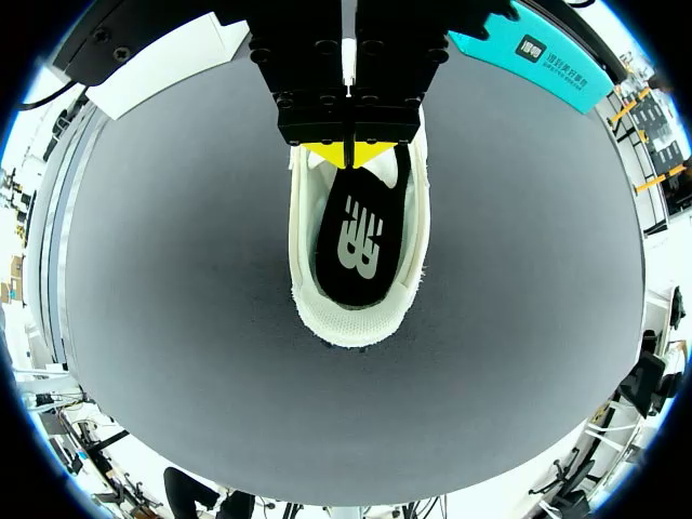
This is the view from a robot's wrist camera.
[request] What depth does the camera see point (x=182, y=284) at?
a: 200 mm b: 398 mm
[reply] a: 200 mm
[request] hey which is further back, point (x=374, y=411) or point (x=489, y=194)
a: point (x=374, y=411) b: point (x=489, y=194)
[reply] b: point (x=489, y=194)
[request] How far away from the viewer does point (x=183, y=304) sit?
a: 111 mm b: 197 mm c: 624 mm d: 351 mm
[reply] b: 197 mm
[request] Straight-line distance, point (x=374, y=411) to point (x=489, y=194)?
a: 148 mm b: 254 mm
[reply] b: 254 mm
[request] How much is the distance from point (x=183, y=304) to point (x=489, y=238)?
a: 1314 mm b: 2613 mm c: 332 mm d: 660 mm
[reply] c: 332 mm
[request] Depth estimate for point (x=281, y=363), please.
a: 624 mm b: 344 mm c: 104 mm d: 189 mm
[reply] d: 189 mm
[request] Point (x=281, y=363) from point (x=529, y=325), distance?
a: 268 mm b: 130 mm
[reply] a: 268 mm
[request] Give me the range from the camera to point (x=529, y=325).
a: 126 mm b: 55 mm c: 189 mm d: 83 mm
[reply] c: 189 mm
